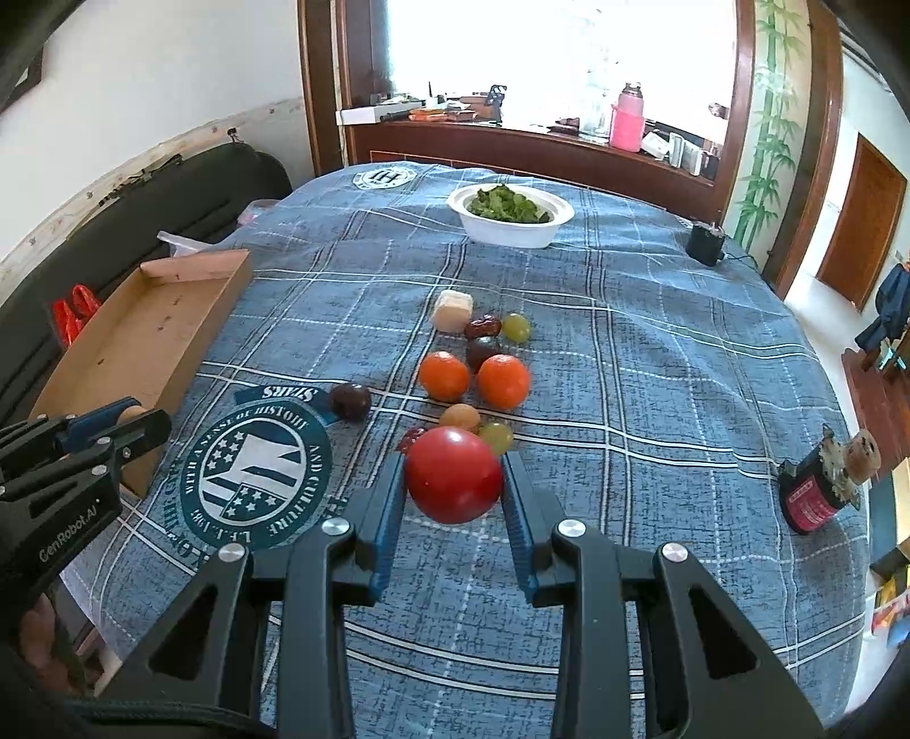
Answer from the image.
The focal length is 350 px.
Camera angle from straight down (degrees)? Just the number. 44
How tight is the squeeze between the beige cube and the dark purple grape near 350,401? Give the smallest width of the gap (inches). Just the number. 3
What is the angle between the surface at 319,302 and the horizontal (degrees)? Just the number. 0
